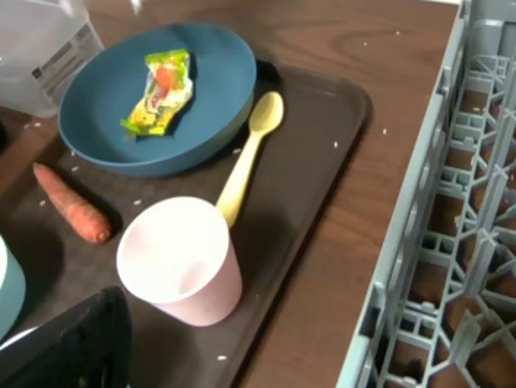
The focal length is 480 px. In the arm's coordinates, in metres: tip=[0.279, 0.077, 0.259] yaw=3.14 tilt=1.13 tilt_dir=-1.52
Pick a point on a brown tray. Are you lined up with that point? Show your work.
Brown tray: at (69, 265)
Spot straight below the gripper: below the picture
Gap right in the picture ≈ -0.254 m
Gap up in the picture ≈ 0.155 m
Picture right, in the arm's axes = (cos(yaw), sin(yaw)) = (cos(3.14), sin(3.14)) = (-1.000, 0.002)
Picture up, in the arm's axes = (-sin(yaw), cos(yaw)) = (-0.002, -1.000)
Move = gap right × picture right + gap up × picture up = -0.254 × (-1.000, 0.002) + 0.155 × (-0.002, -1.000) = (0.254, -0.156) m
New position = tip + move = (0.279, 0.077) + (0.254, -0.156) = (0.533, -0.079) m
Distance to move = √(0.254² + (-0.156)²) = 0.298 m
Lined up (within 0.02 m)? 0.298 ≥ 0.02, so no
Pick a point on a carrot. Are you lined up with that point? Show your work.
Carrot: at (82, 217)
Spot straight below the gripper: below the picture
Gap right in the picture ≈ -0.238 m
Gap up in the picture ≈ 0.187 m
Picture right, in the arm's axes = (cos(yaw), sin(yaw)) = (cos(3.14), sin(3.14)) = (-1.000, 0.002)
Picture up, in the arm's axes = (-sin(yaw), cos(yaw)) = (-0.002, -1.000)
Move = gap right × picture right + gap up × picture up = -0.238 × (-1.000, 0.002) + 0.187 × (-0.002, -1.000) = (0.238, -0.187) m
New position = tip + move = (0.279, 0.077) + (0.238, -0.187) = (0.517, -0.110) m
Distance to move = √(0.238² + (-0.187)²) = 0.303 m
Lined up (within 0.02 m)? 0.303 ≥ 0.02, so no
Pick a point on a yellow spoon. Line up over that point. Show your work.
Yellow spoon: at (271, 109)
Spot straight below the gripper: below the picture
Gap right in the picture ≈ -0.083 m
Gap up in the picture ≈ 0.315 m
Picture right, in the arm's axes = (cos(yaw), sin(yaw)) = (cos(3.14), sin(3.14)) = (-1.000, 0.002)
Picture up, in the arm's axes = (-sin(yaw), cos(yaw)) = (-0.002, -1.000)
Move = gap right × picture right + gap up × picture up = -0.083 × (-1.000, 0.002) + 0.315 × (-0.002, -1.000) = (0.082, -0.315) m
New position = tip + move = (0.279, 0.077) + (0.082, -0.315) = (0.361, -0.238) m
Distance to move = √(0.082² + (-0.315)²) = 0.325 m
Lined up before moving (within 0.02 m)? 0.325 ≥ 0.02, so no
